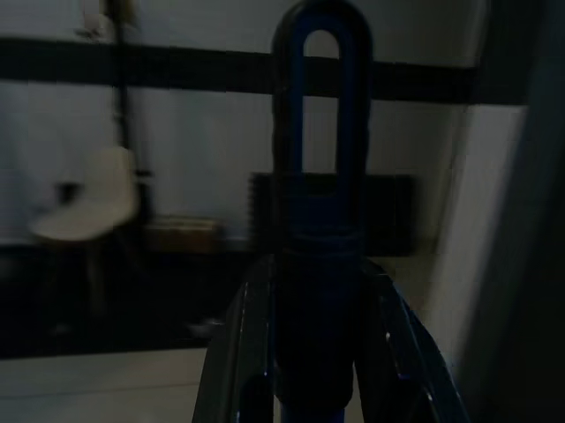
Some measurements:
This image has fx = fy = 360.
is the spot at (379, 305) nearer to camera compared to the spot at (519, 143) Yes
is the spot at (360, 235) nearer to camera compared to the spot at (511, 295) Yes
is the spot at (477, 222) nearer to camera compared to the spot at (532, 120) No
